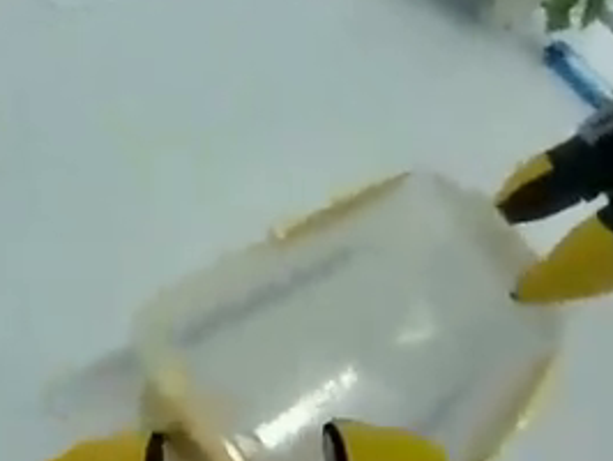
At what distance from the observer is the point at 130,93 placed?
0.281m

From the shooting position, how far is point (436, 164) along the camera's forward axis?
366 mm

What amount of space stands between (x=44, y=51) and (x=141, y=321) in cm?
19.9

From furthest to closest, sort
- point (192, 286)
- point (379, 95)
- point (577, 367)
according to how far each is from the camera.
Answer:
1. point (379, 95)
2. point (577, 367)
3. point (192, 286)

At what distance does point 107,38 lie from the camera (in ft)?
0.998

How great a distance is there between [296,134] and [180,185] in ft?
0.315

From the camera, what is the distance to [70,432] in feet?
0.529

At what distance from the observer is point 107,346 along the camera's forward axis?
18.9 cm

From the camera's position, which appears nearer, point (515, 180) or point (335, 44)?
point (515, 180)

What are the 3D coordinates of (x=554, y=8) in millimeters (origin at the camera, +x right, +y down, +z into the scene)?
(423, -355, 675)

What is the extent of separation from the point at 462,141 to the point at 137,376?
330 mm

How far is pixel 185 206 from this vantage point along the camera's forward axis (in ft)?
0.815

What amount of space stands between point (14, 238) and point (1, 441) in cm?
9.5

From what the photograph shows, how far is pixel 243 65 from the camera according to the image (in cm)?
34.4

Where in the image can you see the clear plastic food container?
[356, 344]

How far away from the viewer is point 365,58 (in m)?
0.425

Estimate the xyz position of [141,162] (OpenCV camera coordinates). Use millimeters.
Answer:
(-89, -37, 253)

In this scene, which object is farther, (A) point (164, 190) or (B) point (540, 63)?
(B) point (540, 63)
